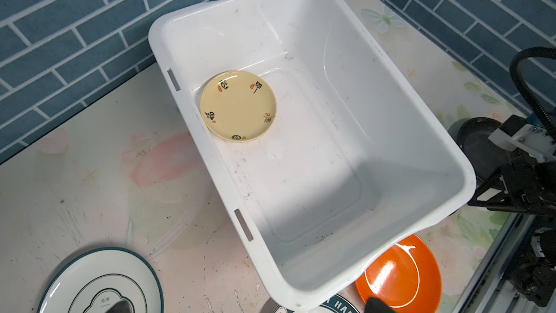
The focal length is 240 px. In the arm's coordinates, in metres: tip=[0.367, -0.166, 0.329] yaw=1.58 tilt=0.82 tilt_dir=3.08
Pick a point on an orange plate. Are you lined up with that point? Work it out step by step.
Orange plate: at (400, 275)
Spot straight below the gripper: (230, 278)
Gap right in the picture ≈ 0.294 m
Gap up in the picture ≈ -0.001 m
Picture right, in the arm's axes = (cos(yaw), sin(yaw)) = (cos(1.58), sin(1.58)) = (-0.009, 1.000)
Picture up, in the arm's axes = (-sin(yaw), cos(yaw)) = (-1.000, -0.009)
Move = gap right · picture right + gap up · picture up = 0.294 · (-0.009, 1.000) + (-0.001) · (-1.000, -0.009) = (-0.002, 0.294) m
Target = tip + move = (0.367, -0.166) + (-0.002, 0.294) = (0.365, 0.128) m
Length of the move = √((-0.002)² + 0.294²) = 0.294 m
Lined up (within 0.02 m)? 0.294 ≥ 0.02, so no
